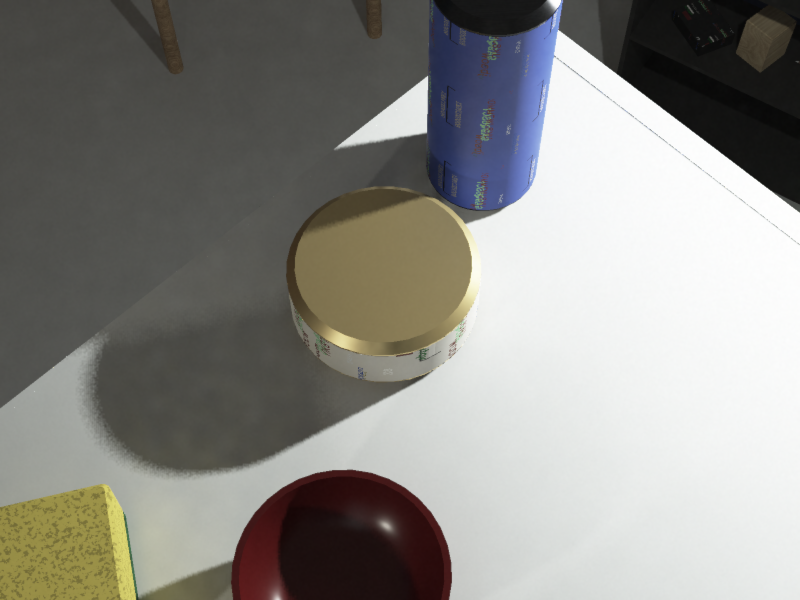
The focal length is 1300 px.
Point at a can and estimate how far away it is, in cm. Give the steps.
Pixel: (384, 283)
Edge pixels: (383, 186), (383, 381)
Span in pixels = 381 − 186 = 195 px
True span ≈ 8.8 cm
Distance from the camera = focal length × true span / span in pixels = 1300 × 8.8 / 195 = 58.7 cm
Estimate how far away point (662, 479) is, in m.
0.554
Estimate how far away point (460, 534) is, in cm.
54.2
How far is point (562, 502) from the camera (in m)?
0.549
